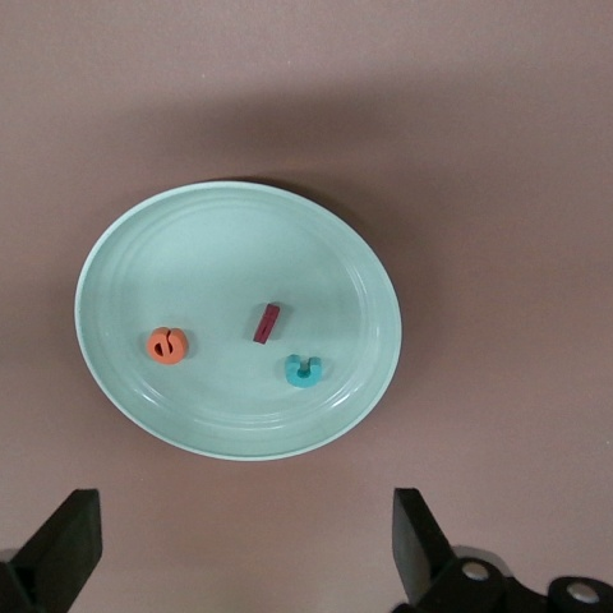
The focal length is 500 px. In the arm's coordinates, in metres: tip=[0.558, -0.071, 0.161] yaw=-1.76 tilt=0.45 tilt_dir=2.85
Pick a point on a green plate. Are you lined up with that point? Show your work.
Green plate: at (197, 258)
Spot straight below the gripper: (273, 279)
Error right in the picture ≈ -0.046 m
Error up in the picture ≈ 0.014 m
Picture right, in the arm's axes = (cos(yaw), sin(yaw)) = (cos(-1.76), sin(-1.76)) = (-0.188, -0.982)
Picture up, in the arm's axes = (-sin(yaw), cos(yaw)) = (0.982, -0.188)
Move = error right * picture right + error up * picture up = -0.046 * (-0.188, -0.982) + 0.014 * (0.982, -0.188) = (0.022, 0.043) m
New position = tip + move = (0.558, -0.071) + (0.022, 0.043) = (0.580, -0.028) m
Distance to move = sqrt(0.022^2 + 0.043^2) = 0.048 m
Lined up (within 0.02 m)? 0.048 >= 0.02, so no
